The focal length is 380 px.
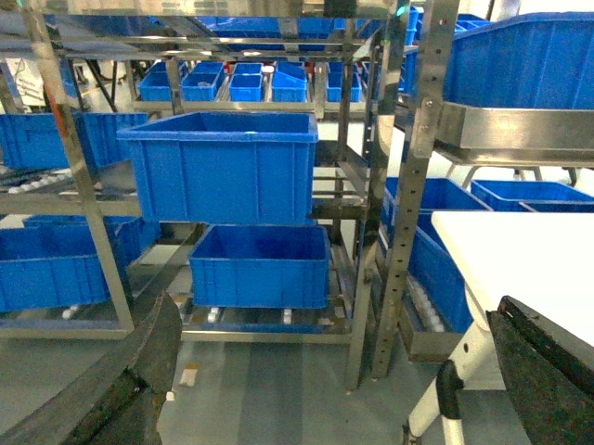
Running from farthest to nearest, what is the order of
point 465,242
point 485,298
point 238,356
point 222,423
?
1. point 238,356
2. point 222,423
3. point 465,242
4. point 485,298

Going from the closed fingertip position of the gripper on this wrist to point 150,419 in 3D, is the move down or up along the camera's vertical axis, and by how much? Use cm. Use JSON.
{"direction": "down", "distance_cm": 2.2}

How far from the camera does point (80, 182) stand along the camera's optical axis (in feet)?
2.710

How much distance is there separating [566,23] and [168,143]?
68.5 cm

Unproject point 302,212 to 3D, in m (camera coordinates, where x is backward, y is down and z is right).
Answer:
(-0.722, -0.034, -0.003)

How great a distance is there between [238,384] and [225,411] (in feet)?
0.337

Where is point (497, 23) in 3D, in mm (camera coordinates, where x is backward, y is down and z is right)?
(-688, -383, 359)

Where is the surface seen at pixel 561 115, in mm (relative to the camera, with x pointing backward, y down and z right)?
(-640, -199, 444)

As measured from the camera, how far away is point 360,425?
3.680 ft

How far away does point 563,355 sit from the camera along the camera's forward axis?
7.7cm

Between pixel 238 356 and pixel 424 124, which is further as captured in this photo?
pixel 238 356

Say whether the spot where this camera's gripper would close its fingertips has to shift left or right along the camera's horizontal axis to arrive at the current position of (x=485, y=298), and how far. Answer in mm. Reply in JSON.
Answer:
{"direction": "right", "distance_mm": 241}

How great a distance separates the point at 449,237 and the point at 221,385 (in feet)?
3.096

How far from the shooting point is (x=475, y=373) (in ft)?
2.406

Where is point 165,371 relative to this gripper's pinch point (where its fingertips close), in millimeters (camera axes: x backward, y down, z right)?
(8, 12, -43)

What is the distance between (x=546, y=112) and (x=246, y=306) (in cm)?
91.1

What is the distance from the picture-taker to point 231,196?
0.702 metres

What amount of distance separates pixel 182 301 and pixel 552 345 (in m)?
1.580

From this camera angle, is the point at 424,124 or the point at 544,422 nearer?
the point at 544,422

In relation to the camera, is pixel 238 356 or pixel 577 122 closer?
pixel 577 122

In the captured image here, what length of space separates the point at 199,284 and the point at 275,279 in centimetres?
23.2

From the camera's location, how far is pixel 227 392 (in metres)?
1.217

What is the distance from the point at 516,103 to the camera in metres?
0.666

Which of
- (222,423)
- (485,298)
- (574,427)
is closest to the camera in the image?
(574,427)

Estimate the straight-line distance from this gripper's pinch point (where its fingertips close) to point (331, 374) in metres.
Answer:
1.280

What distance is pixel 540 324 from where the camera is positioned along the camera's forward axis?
8.8cm

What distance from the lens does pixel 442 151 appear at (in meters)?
0.791
